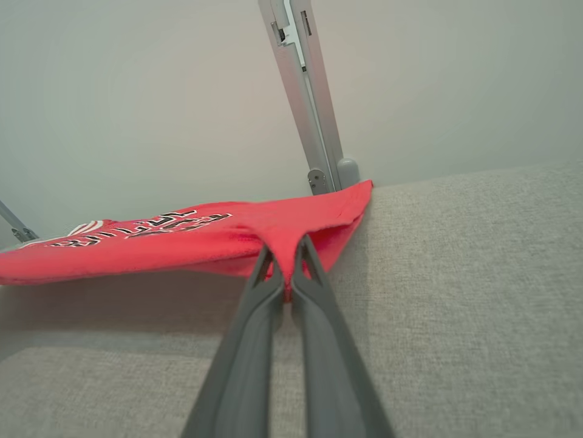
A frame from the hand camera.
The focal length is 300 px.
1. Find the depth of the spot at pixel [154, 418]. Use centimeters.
15.0
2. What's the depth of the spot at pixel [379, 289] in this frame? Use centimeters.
17.6
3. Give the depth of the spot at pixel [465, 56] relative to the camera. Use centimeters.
40.1
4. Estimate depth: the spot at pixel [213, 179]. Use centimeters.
62.9
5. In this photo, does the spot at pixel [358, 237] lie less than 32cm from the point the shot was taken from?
Yes
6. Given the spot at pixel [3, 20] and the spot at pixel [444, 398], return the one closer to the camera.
spot at pixel [444, 398]
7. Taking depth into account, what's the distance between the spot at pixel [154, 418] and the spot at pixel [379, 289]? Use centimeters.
14.0
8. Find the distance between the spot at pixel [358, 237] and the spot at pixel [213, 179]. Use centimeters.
47.3
